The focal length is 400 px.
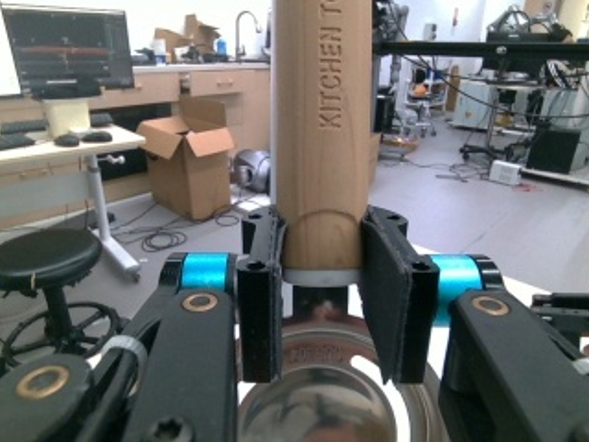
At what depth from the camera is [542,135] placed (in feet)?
11.028

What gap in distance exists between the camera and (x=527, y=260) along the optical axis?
83.42 inches

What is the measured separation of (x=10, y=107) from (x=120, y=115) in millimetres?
808

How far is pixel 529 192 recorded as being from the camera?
123.57 inches

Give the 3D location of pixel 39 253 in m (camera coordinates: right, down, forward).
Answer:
(-0.728, 0.092, 1.104)

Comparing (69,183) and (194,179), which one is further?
(194,179)

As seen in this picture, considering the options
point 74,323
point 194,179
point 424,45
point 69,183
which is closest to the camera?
point 424,45

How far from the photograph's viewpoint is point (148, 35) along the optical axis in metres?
2.829

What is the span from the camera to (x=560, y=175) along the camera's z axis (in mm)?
3296

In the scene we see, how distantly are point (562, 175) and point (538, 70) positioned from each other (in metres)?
1.097

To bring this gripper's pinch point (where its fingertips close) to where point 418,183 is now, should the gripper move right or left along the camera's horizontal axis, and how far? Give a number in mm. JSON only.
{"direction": "right", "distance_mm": 1002}

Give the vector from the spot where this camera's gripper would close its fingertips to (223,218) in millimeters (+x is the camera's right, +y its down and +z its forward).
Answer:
(-447, -23, 2343)

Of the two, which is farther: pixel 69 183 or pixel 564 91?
pixel 564 91

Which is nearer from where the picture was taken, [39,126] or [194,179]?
[39,126]

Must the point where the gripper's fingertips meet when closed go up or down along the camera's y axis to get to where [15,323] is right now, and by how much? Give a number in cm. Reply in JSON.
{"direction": "down", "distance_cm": 38.5}

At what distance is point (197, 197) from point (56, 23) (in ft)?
3.627

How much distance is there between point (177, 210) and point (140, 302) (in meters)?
0.960

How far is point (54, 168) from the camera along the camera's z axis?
73.05 inches

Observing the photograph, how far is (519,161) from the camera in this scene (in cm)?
361.1

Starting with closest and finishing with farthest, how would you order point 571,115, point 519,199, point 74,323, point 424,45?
point 424,45
point 74,323
point 519,199
point 571,115

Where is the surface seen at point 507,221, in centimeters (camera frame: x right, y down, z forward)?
(135.6, 0.6, 258.8)

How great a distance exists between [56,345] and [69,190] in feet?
2.859

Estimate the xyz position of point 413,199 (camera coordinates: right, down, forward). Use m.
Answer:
(0.856, -0.153, 2.919)

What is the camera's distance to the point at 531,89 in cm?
390.7

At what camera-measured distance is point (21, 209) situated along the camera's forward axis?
68.65 inches

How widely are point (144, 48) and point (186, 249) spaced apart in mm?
1547

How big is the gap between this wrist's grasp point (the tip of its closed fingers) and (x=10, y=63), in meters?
1.819
